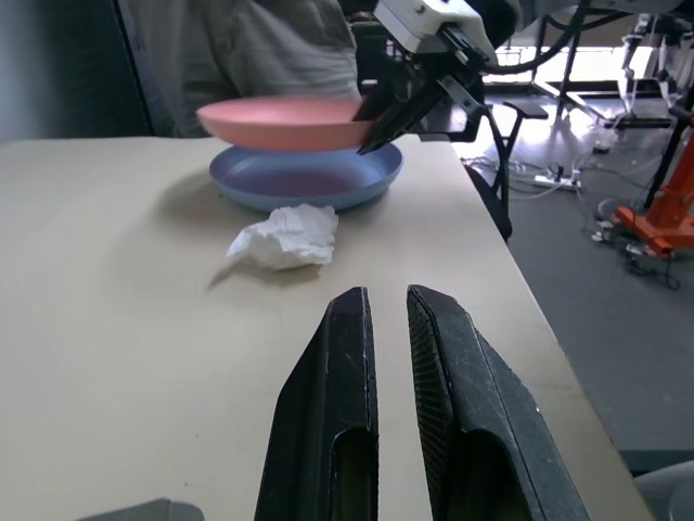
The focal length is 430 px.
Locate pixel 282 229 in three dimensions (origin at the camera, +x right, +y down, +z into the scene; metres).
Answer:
(-0.043, -0.023, 0.287)

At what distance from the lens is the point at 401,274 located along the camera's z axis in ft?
1.003

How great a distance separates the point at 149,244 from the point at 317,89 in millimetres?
571

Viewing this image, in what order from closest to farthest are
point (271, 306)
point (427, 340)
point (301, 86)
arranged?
point (427, 340), point (271, 306), point (301, 86)

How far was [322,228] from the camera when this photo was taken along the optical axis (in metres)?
0.306

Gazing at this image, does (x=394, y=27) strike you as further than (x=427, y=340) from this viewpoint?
Yes

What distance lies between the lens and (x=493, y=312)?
0.270m

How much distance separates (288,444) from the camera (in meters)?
0.061

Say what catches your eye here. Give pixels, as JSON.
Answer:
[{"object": "light blue plate", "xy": [303, 177]}]

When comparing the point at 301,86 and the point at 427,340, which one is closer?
the point at 427,340

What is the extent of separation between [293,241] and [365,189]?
0.103 metres

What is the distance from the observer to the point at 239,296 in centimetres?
29.1

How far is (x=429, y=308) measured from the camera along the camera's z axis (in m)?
0.082

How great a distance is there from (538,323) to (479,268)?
0.201ft

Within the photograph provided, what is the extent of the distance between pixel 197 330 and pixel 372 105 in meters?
0.216

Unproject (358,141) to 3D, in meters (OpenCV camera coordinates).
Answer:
(0.009, -0.096, 0.338)

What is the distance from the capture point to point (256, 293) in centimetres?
29.3

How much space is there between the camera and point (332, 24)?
31.62 inches
